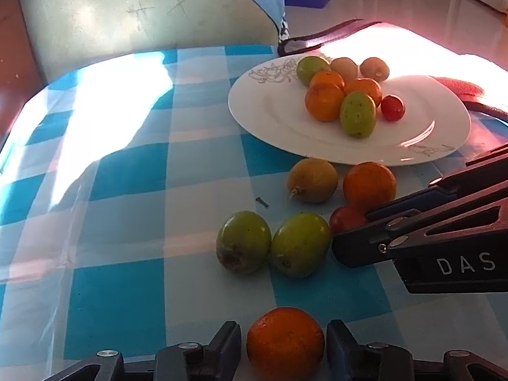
For a two-finger grasp, how wide is the oval green fruit at 245,236? 2.7 centimetres.
Quick one: depth of the orange at 284,342? 14.2 centimetres.
Find the distance between the white plate and the camera. 30.0 centimetres.
